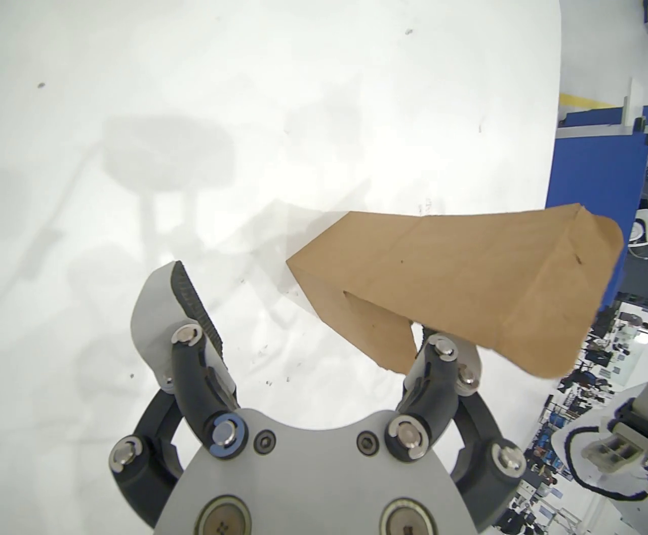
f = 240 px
Q1. What's the depth to pixel <159, 176>, in cm? A rough figure will do. Tell me briefly.
A1. Depth: 14 cm.

Q2. Tell me how far it is between pixel <222, 280> and pixel <361, 206>. Use cm. A rough figure will do. Tell me briefly.
A2. Estimated: 14 cm.

Q3. I need the actual distance from pixel <486, 442> to pixel <539, 426>, not the on-screen one. Use cm. A rough figure will do. Tell me briefly.
A3. Around 789 cm.

Q4. Between pixel <184, 281> and pixel <159, 176>, what's the distance, in cm? A rough figure will do. Answer in a sentence.
A4. My estimate is 9 cm.

Q5. Between pixel <192, 81> and pixel <222, 280>, which is nearer the lens? Answer in a sentence.
A5. Pixel <192, 81> is closest.

Q6. i need the depth for pixel <486, 442>
Use cm. A rough figure will do. Answer in a sentence.
A6. I'd estimate 7 cm.

Q7. For pixel <539, 426> and pixel <361, 206>, how much farther from the camera is the first, in cm? A rough figure will do. Tell me briefly.
A7. 482 cm farther.

Q8. Distance of pixel <184, 281> from the lens, in cm? A rough figure will do. Answer in a sentence.
A8. That's 10 cm.

